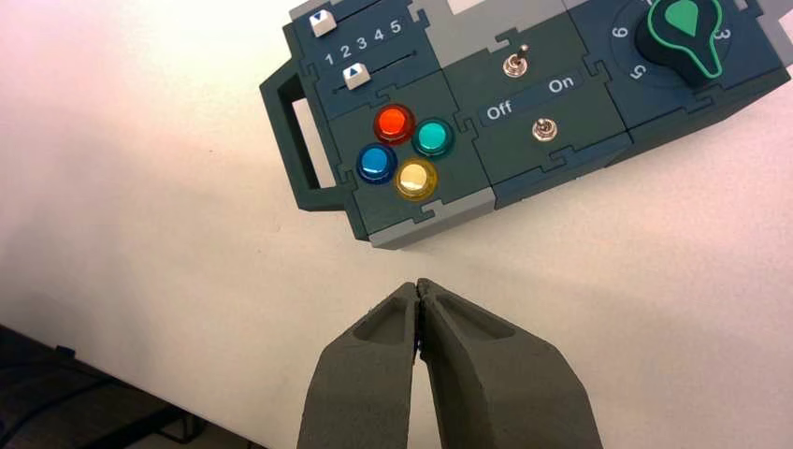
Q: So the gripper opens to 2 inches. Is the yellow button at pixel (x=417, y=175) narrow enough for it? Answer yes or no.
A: yes
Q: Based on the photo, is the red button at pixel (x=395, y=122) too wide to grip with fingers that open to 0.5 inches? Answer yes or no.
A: yes
